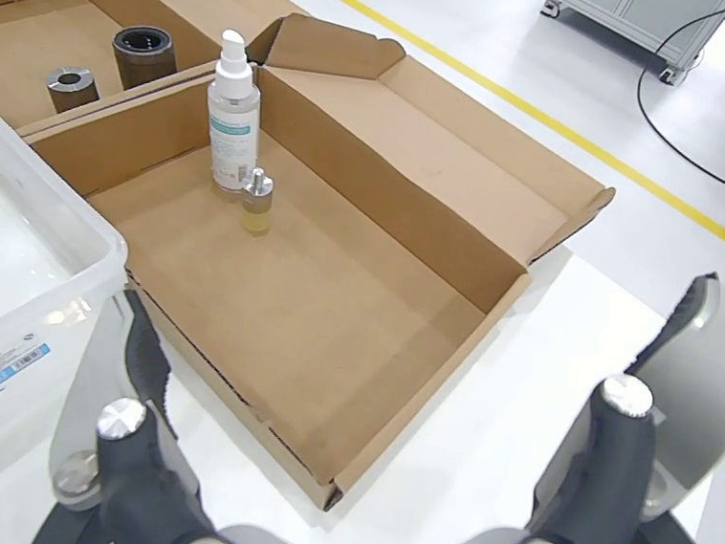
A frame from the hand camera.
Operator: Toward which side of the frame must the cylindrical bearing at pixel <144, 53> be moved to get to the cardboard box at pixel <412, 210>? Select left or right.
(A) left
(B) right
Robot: B
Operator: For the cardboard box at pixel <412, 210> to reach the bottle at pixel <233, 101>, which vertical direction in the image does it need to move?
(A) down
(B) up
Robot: B
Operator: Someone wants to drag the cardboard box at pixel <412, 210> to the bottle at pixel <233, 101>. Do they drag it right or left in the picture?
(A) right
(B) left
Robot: B
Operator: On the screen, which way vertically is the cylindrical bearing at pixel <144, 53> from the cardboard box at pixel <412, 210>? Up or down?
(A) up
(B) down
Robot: A
